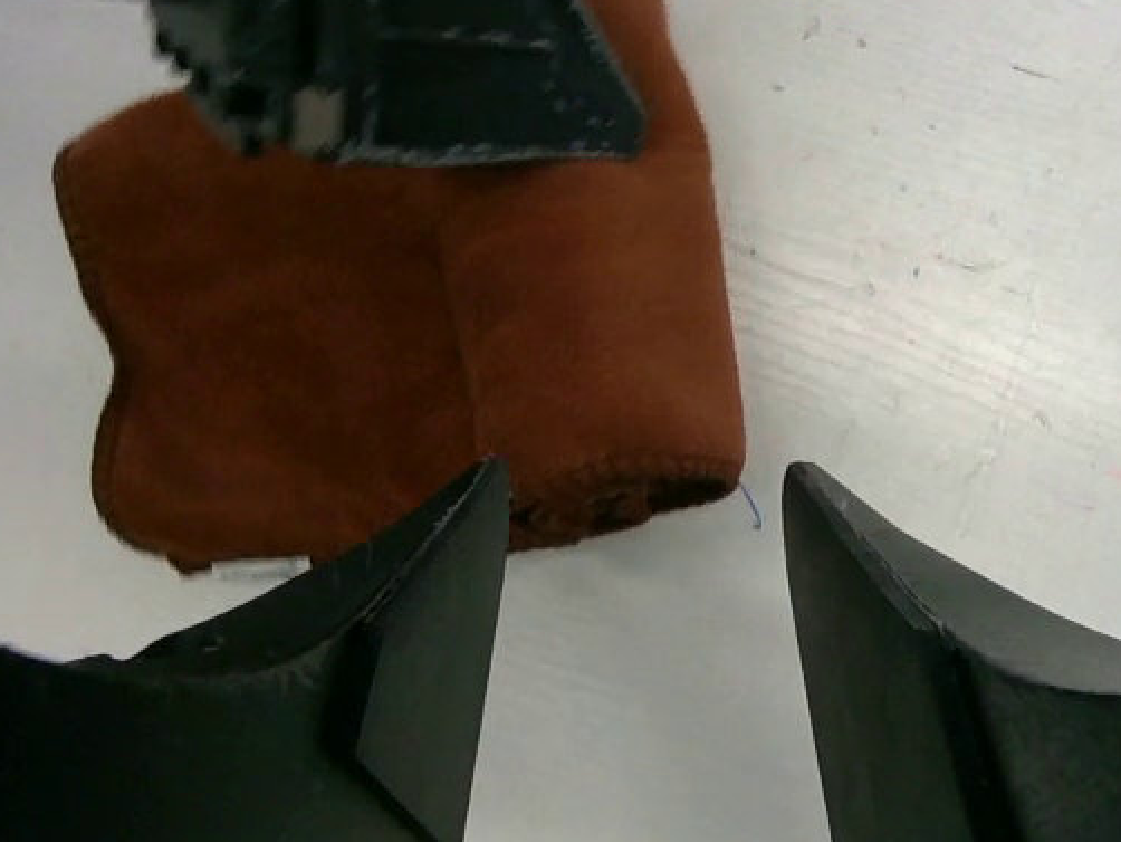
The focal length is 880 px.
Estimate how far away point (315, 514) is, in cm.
23.5
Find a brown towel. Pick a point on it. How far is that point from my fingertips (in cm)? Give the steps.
Where the fingertips would meet: pixel (643, 484), depth ≈ 14.9 cm
Brown towel: pixel (333, 336), depth ≈ 23.5 cm
Ahead = object depth - fingertip depth = 23.5 - 14.9 = 8.6 cm
Right of the fingertips ≈ -8.4 cm
Down from the fingertips ≈ -2.9 cm
Total distance = sqrt(ahead^2 + right^2 + down^2) = sqrt(8.6^2 + (-8.4)^2 + (-2.9)^2) = 12.4 cm
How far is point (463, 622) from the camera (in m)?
0.12
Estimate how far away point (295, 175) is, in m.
0.23
